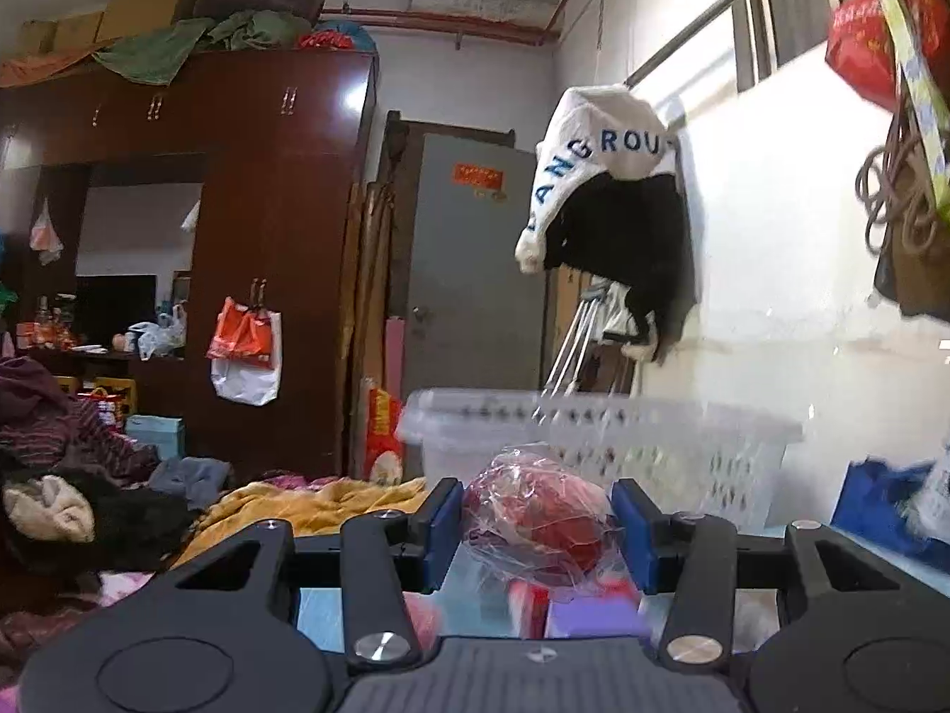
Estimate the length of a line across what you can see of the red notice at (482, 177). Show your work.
Real size ~ 27.6 cm
Opposite edges: (453, 172), (503, 181)
Size in pixels = sqrt((503 - 453)**2 + (181 - 172)**2) = 51 px
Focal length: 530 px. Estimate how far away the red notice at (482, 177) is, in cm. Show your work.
Depth = focal length * real size / size in pixels = 530 * 27.6 / 51 = 286.8 cm
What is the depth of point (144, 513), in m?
0.84
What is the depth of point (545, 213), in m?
1.34
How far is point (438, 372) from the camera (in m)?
2.75
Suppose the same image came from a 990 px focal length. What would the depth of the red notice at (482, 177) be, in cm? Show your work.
Depth = focal length * real size / size in pixels = 990 * 27.6 / 51 = 535.8 cm
